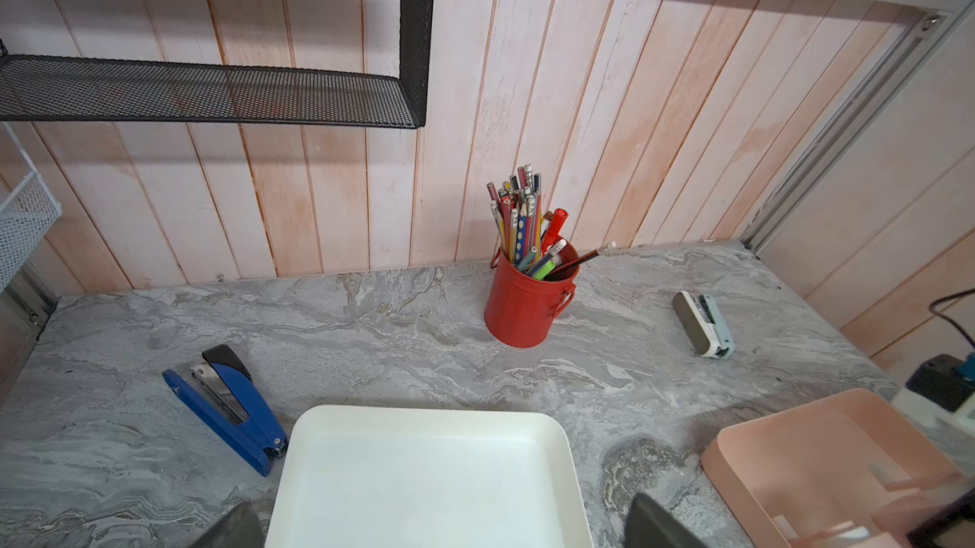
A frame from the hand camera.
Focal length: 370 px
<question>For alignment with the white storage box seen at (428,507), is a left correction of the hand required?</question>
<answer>Yes</answer>
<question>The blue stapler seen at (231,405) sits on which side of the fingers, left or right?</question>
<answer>The side of the gripper that the blue stapler seen at (231,405) is on is the left.</answer>
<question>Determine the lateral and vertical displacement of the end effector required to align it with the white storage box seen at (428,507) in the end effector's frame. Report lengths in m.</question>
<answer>The in-plane displacement from the gripper axis to the white storage box seen at (428,507) amounts to 0.014 metres to the left and 0.229 metres down.</answer>
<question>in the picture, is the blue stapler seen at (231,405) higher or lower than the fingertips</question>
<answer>The blue stapler seen at (231,405) is higher in the picture.</answer>
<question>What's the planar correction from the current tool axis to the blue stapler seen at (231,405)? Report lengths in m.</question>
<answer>The sideways and vertical offset from the gripper's axis to the blue stapler seen at (231,405) is 0.211 metres to the left and 0.166 metres down.</answer>
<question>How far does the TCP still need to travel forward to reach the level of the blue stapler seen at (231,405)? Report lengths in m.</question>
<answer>The approach depth from the fingertips to the blue stapler seen at (231,405) is about 0.225 metres.</answer>
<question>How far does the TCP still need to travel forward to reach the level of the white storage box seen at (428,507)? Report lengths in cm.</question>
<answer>The gripper's remaining advance to be level with the white storage box seen at (428,507) is 16.6 centimetres.</answer>
